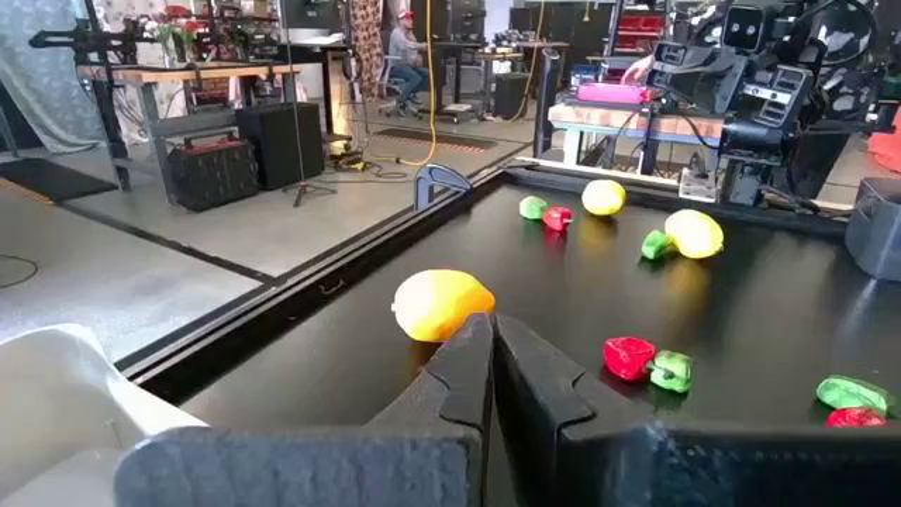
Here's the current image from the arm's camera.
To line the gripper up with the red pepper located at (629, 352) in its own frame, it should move 11.7cm to the right and 12.2cm down.
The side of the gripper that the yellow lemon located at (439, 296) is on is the left.
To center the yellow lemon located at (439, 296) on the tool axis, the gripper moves 2.1cm to the left and 8.9cm down.
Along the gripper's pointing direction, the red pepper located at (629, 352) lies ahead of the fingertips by 19.0cm.
